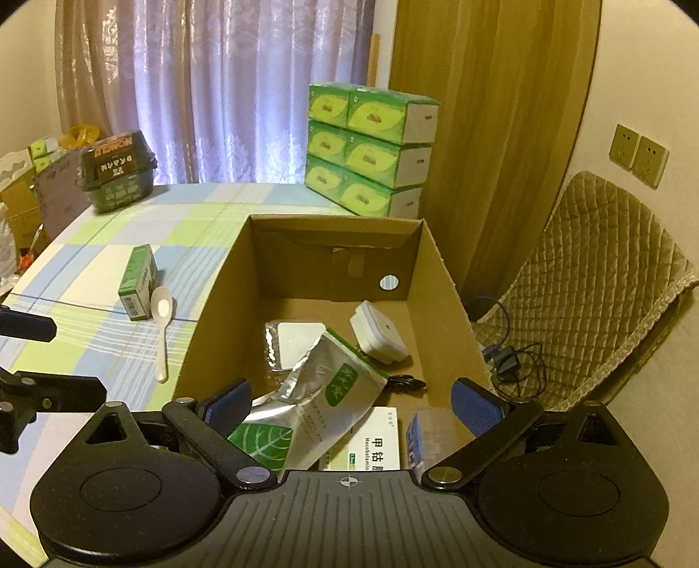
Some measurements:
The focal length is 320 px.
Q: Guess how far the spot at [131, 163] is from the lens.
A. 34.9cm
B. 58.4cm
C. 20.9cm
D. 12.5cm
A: B. 58.4cm
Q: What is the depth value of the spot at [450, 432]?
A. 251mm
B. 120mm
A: A. 251mm
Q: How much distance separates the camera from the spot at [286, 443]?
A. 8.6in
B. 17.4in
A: A. 8.6in
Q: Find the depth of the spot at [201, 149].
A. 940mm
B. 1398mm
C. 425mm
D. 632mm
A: B. 1398mm
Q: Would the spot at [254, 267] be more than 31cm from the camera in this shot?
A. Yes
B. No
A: A. Yes
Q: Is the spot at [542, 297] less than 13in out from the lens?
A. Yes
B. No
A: B. No
